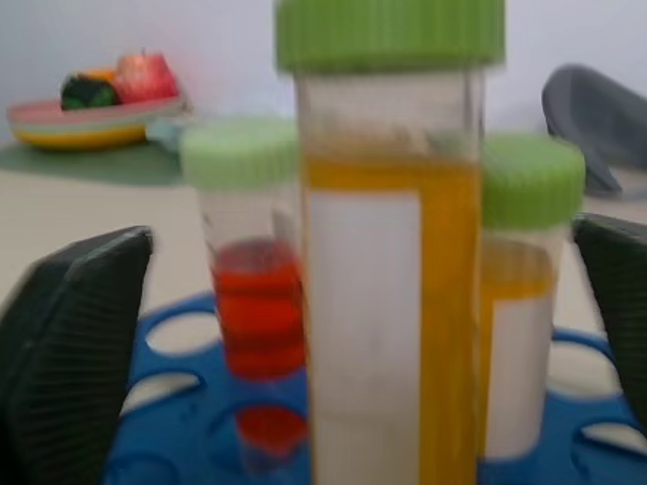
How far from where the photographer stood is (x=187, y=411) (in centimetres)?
16.9

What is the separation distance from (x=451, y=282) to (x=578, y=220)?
39 millimetres

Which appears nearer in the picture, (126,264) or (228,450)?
(126,264)

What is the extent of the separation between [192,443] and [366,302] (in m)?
0.099

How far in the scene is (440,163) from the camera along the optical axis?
7.6 cm

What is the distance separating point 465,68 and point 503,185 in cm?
4.3

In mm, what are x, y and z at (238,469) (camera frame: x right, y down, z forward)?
(-21, 56, 146)

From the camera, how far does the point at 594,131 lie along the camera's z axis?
473 millimetres

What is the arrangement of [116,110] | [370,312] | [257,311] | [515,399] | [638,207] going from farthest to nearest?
[116,110]
[638,207]
[257,311]
[515,399]
[370,312]

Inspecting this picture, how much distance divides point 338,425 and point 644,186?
1.404 feet

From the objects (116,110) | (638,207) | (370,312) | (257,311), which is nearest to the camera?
(370,312)

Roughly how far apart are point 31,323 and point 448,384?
0.051 meters

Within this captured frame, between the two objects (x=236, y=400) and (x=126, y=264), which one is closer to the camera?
(x=126, y=264)

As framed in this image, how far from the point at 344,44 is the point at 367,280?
0.097ft

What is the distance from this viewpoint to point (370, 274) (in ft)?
0.250

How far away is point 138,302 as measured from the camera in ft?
0.288

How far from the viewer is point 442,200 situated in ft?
0.253

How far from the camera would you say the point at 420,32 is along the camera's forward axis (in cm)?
6.5

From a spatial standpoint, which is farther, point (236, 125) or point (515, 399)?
point (236, 125)

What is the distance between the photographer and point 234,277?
0.161 metres

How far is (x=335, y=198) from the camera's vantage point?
0.079 meters

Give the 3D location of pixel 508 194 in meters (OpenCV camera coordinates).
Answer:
(0.035, -0.009, 0.111)

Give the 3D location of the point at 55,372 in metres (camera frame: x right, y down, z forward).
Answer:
(-0.029, 0.014, 0.062)
